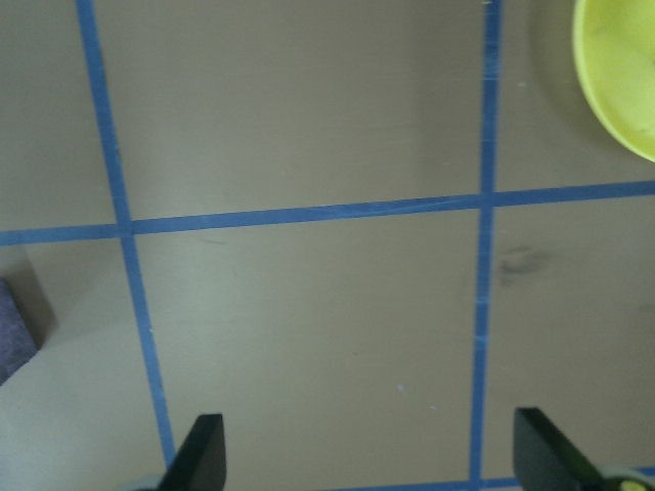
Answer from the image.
Range to pixel (597, 84)?
A. 290 mm
B. 547 mm
C. 1031 mm
Answer:
A
Range to the yellow plate at pixel (620, 76)?
A. 1075 mm
B. 290 mm
C. 2071 mm
D. 559 mm
Answer:
B
Range to the block at pixel (13, 339)?
A. 329 mm
B. 599 mm
C. 1091 mm
D. 181 mm
Answer:
A
Range to pixel (615, 96)?
A. 615 mm
B. 293 mm
Answer:
B
Range to pixel (365, 266)?
A. 333 mm
B. 155 mm
Answer:
A
Range to pixel (435, 405)?
A. 633 mm
B. 369 mm
C. 1088 mm
D. 1868 mm
Answer:
B
how far away is the block at pixel (13, 339) from the yellow plate at pixel (620, 76)
A. 169 mm
B. 105 mm
C. 271 mm
D. 436 mm
Answer:
D
Please tell me the depth of pixel (167, 434) as seen from the camera.
A. 1341 mm
B. 376 mm
C. 710 mm
Answer:
B
